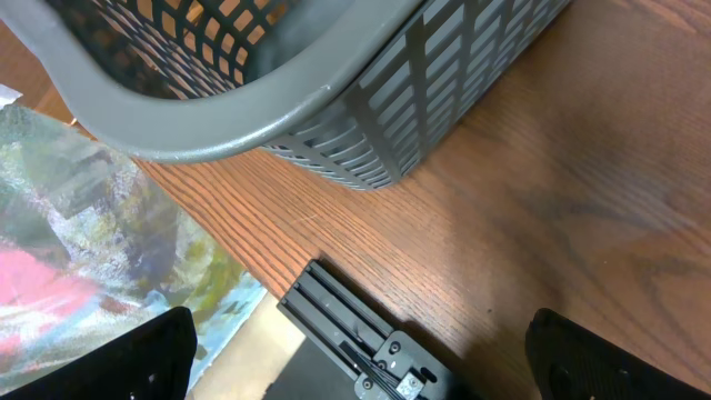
Question: Which sits closer to the camera, the spot at pixel (52,345) or the spot at pixel (679,83), in this frame? Tell me briefly.
Answer: The spot at pixel (679,83).

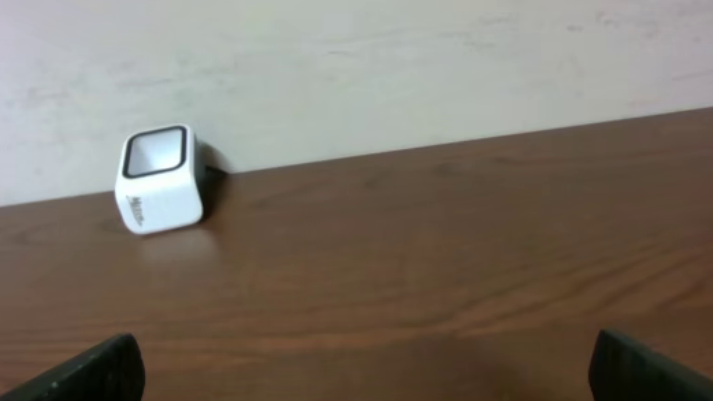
Question: Which sits closer to the camera, the spot at pixel (608,156) or the spot at pixel (211,145), in this frame? Tell me briefly.
Answer: The spot at pixel (608,156).

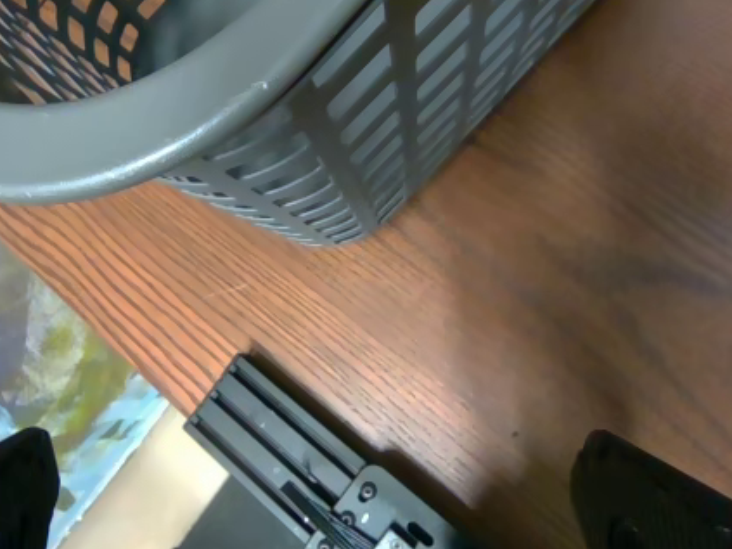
Question: Which sits closer to the camera, the spot at pixel (173,210) or the spot at pixel (355,234), in this frame? Tell me briefly.
Answer: The spot at pixel (355,234).

